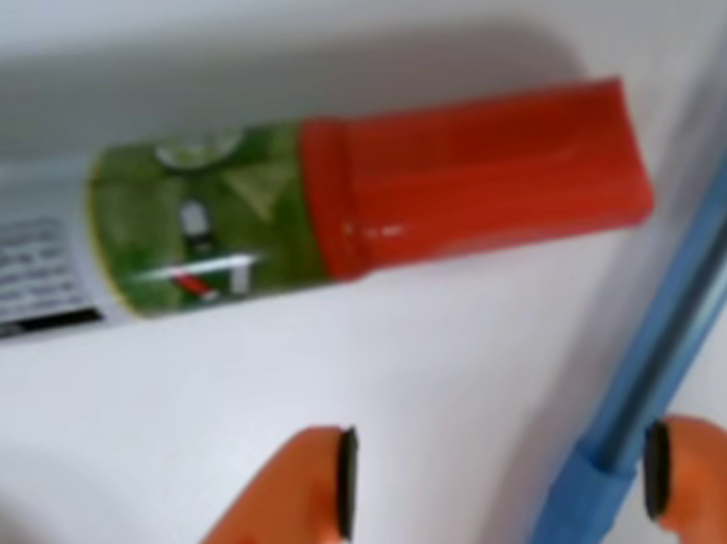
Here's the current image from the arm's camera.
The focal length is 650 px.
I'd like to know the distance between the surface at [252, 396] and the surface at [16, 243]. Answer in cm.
4.0
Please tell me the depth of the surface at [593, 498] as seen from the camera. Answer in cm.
9.2
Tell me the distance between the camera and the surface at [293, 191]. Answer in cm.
6.6
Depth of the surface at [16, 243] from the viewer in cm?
6.9
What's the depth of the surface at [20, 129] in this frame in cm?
8.4
